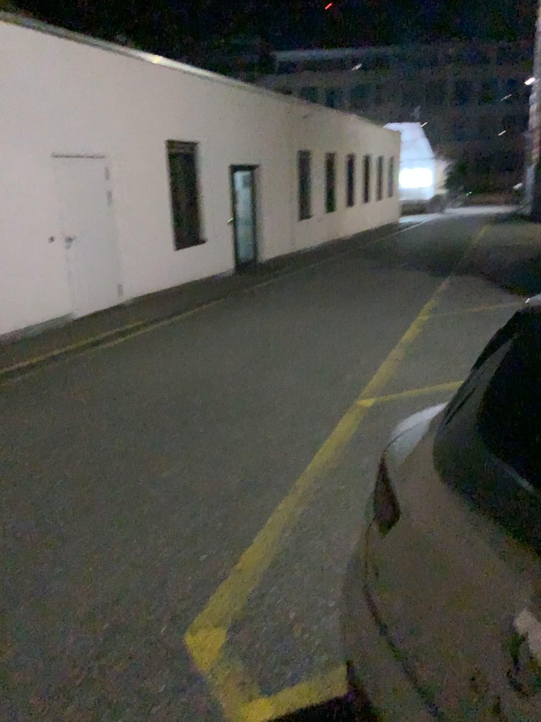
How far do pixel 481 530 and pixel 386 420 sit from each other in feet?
10.8

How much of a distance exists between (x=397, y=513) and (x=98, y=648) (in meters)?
1.50

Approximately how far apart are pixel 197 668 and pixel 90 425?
8.58ft

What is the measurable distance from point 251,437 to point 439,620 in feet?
10.3

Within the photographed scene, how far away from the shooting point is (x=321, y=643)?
6.99ft

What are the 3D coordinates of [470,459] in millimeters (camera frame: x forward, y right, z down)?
(1134, 379, 201)

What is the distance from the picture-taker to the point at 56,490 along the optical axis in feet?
11.0

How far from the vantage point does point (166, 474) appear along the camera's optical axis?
3.54 m

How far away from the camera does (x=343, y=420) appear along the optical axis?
4336mm

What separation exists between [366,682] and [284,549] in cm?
159

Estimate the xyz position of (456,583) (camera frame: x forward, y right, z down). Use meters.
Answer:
(0.95, 0.30, 0.37)

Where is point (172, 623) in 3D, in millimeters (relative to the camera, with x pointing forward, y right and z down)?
(2273, -368, 1019)

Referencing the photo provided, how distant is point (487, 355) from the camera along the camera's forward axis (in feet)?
4.33

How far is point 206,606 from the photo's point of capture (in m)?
2.36

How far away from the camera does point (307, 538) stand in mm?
2820

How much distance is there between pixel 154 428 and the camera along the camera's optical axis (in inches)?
169

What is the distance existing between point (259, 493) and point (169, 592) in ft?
3.01

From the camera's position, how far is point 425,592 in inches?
41.8
